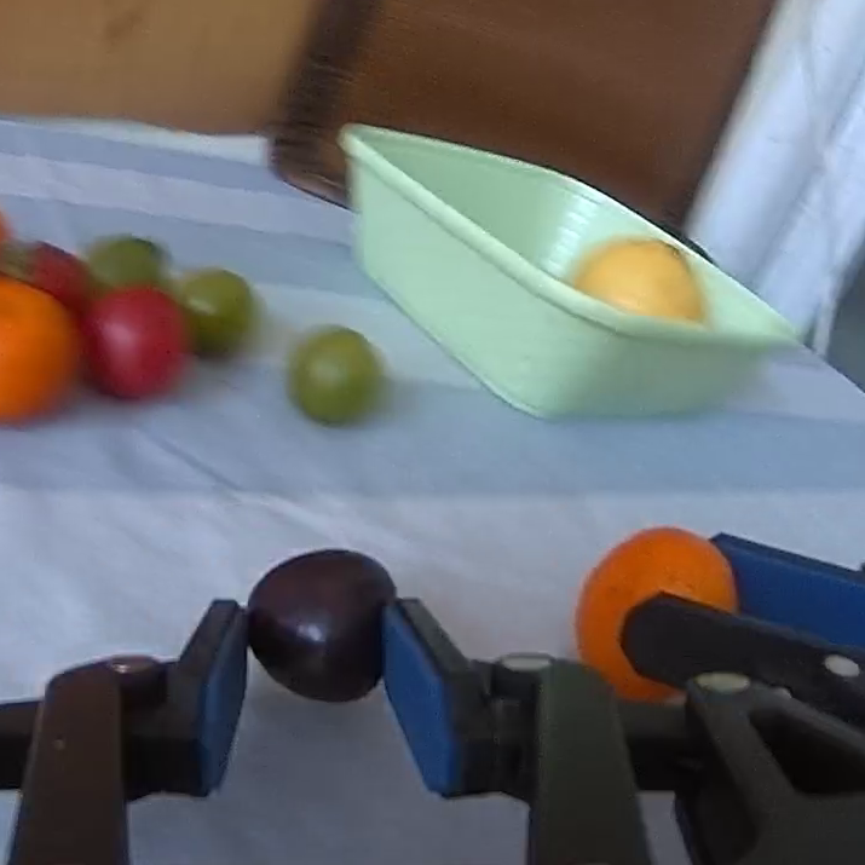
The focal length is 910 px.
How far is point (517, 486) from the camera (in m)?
0.277
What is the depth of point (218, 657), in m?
0.125
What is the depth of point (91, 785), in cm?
7.6
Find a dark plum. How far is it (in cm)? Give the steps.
Position in the image: (321, 641)
Endpoints: (304, 697), (330, 549)
Size in the image = sqrt((330 - 304)^2 + (697 - 549)^2) = 150 px
Actual size: about 2.6 cm
Distance from the camera = focal length * actual size / size in the image = 910 * 2.6 / 150 = 15.8 cm
